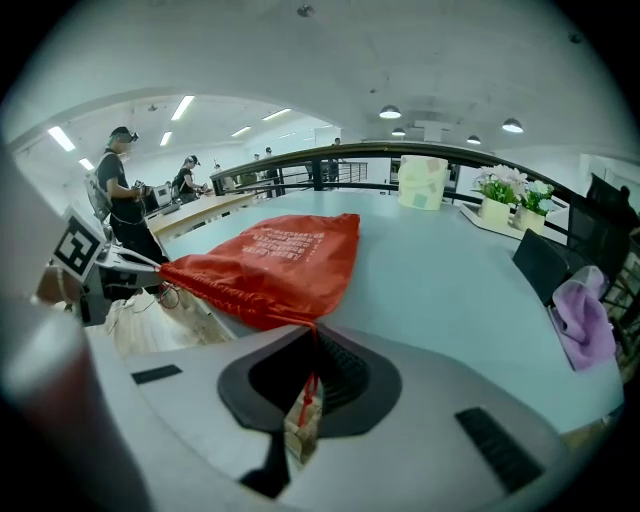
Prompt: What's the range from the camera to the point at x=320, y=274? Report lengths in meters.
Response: 0.183

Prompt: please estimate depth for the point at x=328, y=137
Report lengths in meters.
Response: 4.267

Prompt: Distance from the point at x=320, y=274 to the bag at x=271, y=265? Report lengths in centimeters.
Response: 6.6

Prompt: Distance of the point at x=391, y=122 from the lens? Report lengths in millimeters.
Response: 4121

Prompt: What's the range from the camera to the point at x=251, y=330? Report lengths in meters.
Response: 0.142

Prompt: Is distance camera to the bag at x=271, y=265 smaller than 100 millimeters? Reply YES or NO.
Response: NO

